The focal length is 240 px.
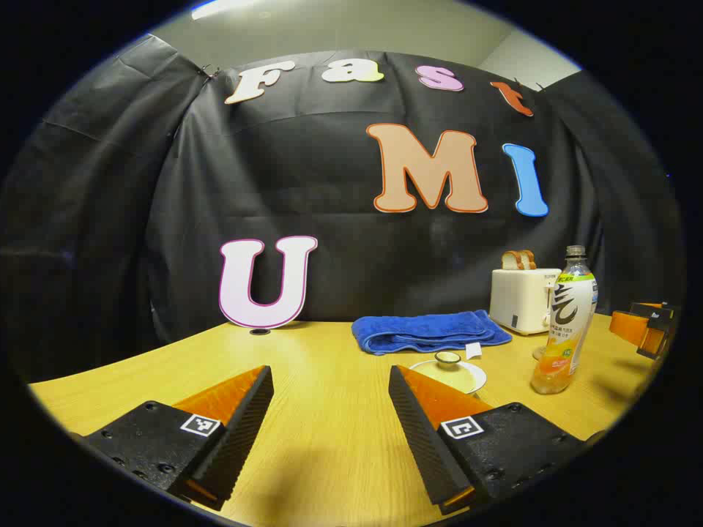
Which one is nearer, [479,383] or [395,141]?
[479,383]

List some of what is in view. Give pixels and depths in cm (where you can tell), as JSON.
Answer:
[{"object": "bottle", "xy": [567, 322]}, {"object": "teacup", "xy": [452, 372], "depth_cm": 19.3}]

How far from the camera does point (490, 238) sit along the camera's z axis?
63.9cm

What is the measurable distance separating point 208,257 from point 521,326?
0.886m

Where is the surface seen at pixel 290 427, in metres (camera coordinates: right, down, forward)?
(-0.061, 0.198, 0.186)

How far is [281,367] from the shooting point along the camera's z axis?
0.347 metres

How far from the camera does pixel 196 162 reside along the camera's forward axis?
1.986 feet

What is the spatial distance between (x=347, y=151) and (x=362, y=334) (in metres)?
0.568

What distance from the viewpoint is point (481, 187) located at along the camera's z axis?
61.6 centimetres

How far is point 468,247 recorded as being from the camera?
64.4 centimetres

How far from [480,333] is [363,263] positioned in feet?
1.247

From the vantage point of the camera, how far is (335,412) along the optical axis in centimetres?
22.2

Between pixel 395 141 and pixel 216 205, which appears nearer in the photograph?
pixel 395 141

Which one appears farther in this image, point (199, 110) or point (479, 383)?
point (199, 110)

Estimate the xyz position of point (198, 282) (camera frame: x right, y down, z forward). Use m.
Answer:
(-0.473, 0.064, 0.615)

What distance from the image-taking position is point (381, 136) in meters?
0.577

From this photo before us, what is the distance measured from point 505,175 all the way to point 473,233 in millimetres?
275

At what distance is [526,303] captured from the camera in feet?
1.384
